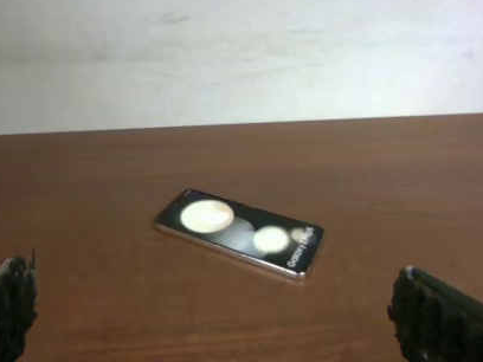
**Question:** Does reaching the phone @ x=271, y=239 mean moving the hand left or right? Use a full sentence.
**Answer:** Horizontally, the phone @ x=271, y=239 is offset from the gripper to the right.

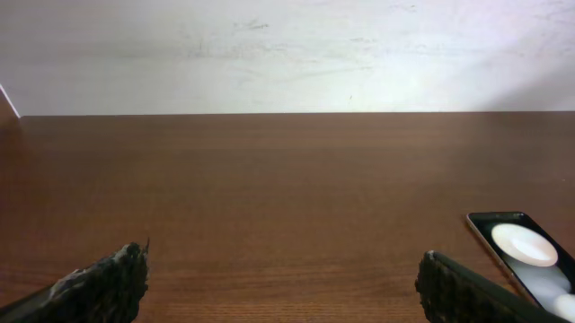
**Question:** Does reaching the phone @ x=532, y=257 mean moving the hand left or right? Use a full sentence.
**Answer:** Horizontally, the phone @ x=532, y=257 is offset from the gripper to the right.

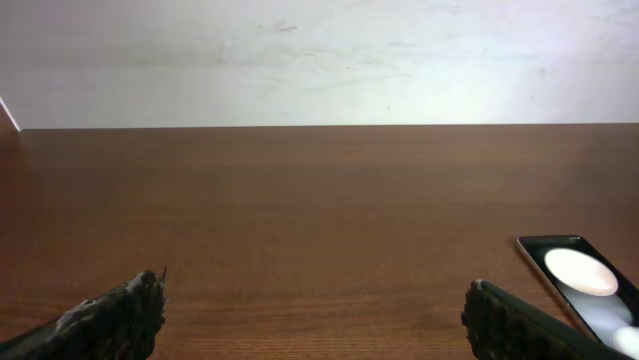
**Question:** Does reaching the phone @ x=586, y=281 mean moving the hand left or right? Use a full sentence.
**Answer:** Horizontally, the phone @ x=586, y=281 is offset from the gripper to the right.

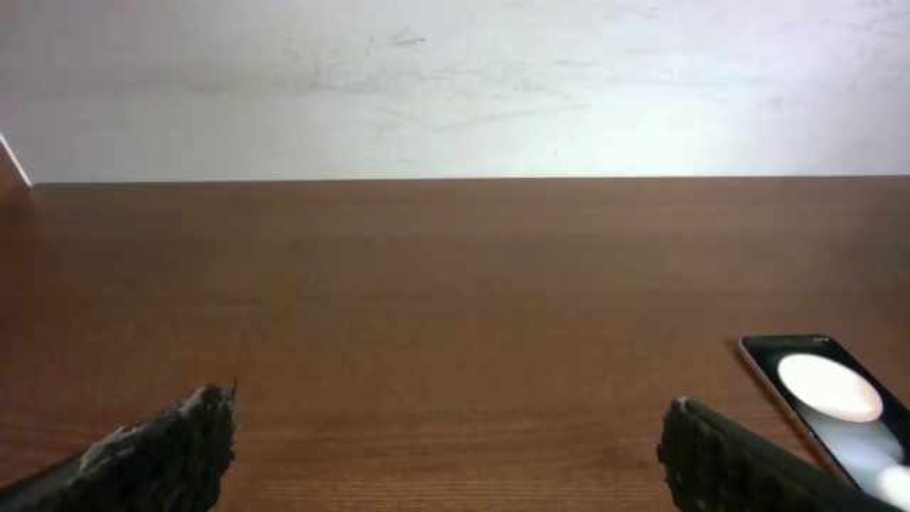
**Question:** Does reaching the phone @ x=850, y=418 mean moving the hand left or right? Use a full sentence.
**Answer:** Horizontally, the phone @ x=850, y=418 is offset from the gripper to the right.

